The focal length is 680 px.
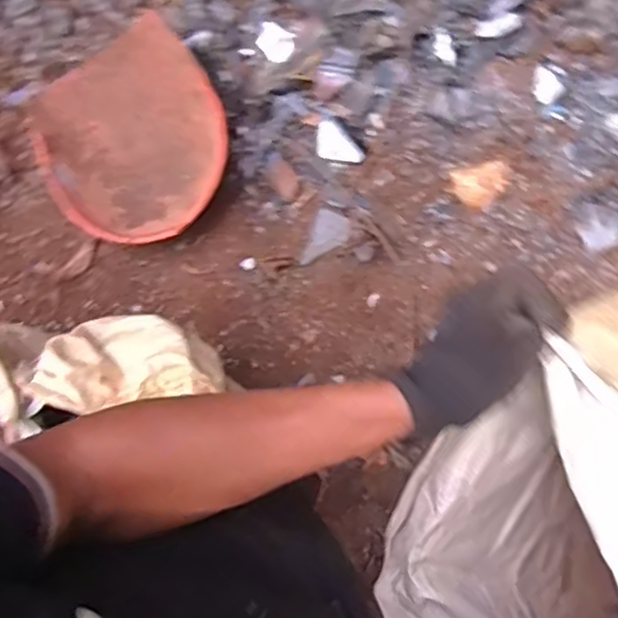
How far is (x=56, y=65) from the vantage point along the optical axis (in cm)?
146.5

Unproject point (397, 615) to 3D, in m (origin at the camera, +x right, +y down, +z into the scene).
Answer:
(0.077, 0.263, 0.586)

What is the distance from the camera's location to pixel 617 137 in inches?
46.04

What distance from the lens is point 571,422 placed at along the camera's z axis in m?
0.457

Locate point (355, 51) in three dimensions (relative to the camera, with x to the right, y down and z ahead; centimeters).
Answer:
(9.3, -51.0, 131.7)

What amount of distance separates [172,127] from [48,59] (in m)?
0.317

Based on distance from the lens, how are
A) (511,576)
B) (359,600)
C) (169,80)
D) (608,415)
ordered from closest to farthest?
(608,415) → (359,600) → (511,576) → (169,80)

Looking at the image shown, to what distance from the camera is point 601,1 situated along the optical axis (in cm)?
114.2

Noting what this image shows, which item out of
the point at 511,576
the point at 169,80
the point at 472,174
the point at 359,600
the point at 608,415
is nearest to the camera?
the point at 608,415

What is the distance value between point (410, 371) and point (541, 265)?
85.5 centimetres

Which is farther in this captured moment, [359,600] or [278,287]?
[278,287]

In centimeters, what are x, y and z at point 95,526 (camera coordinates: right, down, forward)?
(-11.7, 12.0, 39.3)

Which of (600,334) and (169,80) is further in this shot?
(169,80)

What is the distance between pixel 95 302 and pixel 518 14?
1.004 m

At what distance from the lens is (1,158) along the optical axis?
1.450 meters

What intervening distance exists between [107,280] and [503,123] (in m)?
0.859

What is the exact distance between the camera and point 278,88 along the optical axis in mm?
1375

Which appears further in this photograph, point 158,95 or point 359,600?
point 158,95

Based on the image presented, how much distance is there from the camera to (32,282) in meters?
1.416

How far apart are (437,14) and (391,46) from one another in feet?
0.350

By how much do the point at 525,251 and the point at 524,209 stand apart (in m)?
0.079

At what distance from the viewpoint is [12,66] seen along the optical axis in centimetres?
145.4

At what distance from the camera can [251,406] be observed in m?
0.418
